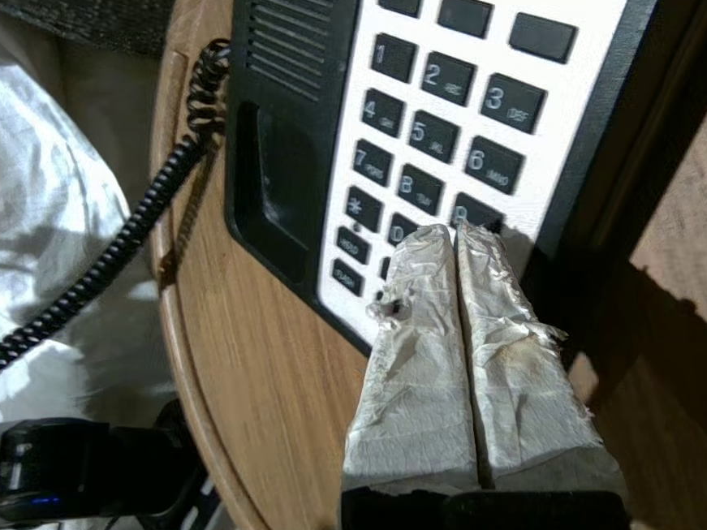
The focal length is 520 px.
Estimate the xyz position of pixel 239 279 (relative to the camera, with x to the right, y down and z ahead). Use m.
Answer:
(-0.063, 0.009, 0.295)

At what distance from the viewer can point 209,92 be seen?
27.9cm

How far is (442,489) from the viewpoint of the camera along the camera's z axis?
6.6 centimetres

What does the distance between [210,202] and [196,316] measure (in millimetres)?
77

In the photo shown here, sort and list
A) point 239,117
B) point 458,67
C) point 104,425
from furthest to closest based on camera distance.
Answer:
point 104,425 > point 239,117 > point 458,67

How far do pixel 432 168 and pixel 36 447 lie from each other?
470mm

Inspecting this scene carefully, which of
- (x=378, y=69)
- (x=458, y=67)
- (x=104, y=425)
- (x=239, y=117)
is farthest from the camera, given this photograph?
(x=104, y=425)

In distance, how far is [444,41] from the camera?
0.421ft

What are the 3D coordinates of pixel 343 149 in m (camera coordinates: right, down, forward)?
(-0.003, -0.036, 0.166)

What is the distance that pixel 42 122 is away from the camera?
442 millimetres

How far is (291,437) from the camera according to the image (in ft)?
0.891

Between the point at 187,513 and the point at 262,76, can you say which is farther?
the point at 187,513

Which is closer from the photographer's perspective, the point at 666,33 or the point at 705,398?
the point at 666,33

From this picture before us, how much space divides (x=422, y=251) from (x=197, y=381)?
0.270m

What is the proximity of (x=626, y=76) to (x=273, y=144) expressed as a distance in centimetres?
14.1

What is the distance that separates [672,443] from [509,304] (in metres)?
0.088

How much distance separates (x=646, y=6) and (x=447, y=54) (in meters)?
0.048

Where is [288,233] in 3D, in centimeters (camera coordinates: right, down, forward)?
(-2.7, -1.3, 22.5)

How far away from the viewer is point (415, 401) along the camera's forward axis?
0.256 ft

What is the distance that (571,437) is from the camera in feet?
0.230

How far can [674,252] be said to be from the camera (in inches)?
5.23

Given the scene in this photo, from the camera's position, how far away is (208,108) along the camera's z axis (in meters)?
0.288

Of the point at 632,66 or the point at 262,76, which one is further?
the point at 262,76
